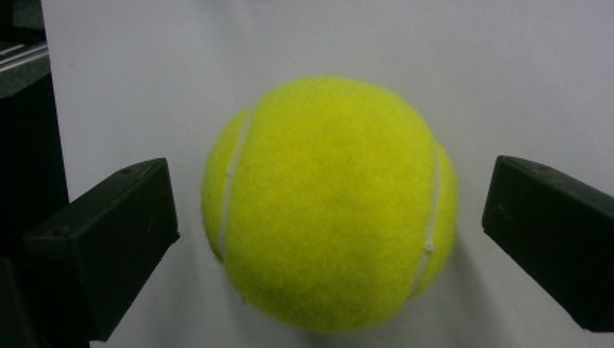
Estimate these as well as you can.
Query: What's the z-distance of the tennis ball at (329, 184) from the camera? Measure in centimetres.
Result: 6.1
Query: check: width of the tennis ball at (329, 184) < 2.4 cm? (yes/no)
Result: No
